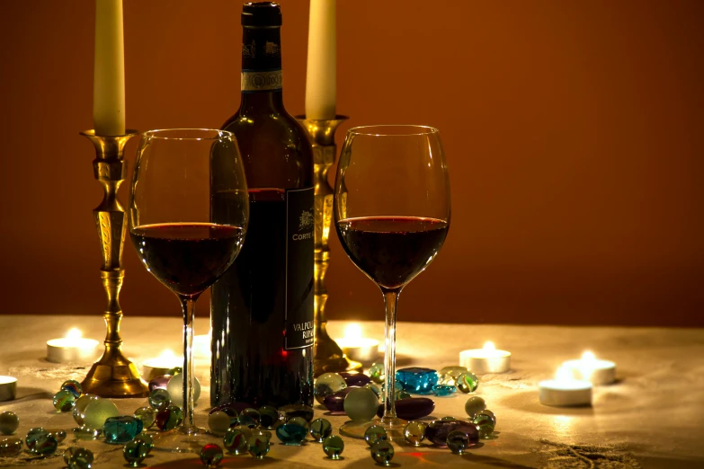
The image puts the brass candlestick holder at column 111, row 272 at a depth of 48.7 inches.
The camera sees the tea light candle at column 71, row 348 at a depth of 51.9 inches.
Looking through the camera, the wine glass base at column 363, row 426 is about 44.3 inches away.
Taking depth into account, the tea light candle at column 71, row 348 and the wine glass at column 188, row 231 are 11.6 inches apart.
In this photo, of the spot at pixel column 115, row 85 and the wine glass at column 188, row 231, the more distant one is the spot at pixel column 115, row 85.
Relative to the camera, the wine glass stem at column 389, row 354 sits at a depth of 43.6 inches.
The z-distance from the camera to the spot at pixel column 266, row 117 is 45.9 inches.
